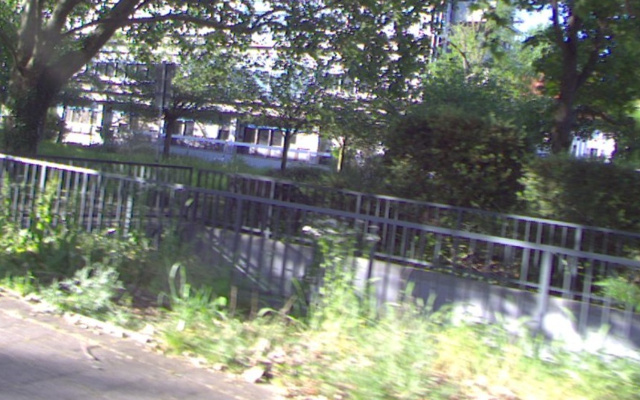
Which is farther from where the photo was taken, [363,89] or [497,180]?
[363,89]

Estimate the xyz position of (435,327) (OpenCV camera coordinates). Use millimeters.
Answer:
(1496, 1598, 10795)

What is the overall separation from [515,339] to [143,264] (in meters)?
5.17

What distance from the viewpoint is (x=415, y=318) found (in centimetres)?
1094

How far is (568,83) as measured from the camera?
14.8 metres

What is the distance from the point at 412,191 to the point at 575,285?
2.92 metres

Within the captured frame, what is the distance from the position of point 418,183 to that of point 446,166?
1.63 ft

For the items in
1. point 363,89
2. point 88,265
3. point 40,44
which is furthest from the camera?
point 363,89

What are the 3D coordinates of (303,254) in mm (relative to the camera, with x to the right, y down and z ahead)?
(-268, 767, 11850)

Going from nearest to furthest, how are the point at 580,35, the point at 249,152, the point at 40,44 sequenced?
1. the point at 580,35
2. the point at 40,44
3. the point at 249,152

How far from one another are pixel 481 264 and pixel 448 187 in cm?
123

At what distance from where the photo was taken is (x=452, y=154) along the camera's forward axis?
40.0ft

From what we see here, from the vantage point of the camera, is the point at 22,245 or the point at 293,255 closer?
the point at 22,245

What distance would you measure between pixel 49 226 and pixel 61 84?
40.9ft

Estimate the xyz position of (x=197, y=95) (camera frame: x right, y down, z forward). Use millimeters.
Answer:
(-6191, -5052, 39267)

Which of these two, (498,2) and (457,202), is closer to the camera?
(498,2)

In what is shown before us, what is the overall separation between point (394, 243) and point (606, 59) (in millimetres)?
5971

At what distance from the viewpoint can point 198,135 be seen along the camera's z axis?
202ft

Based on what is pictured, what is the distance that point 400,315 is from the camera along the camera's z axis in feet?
36.3

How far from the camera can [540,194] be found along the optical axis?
11.3 metres

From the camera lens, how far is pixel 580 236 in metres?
10.8

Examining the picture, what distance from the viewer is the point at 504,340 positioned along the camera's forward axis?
1036 cm

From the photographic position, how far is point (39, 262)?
722 cm
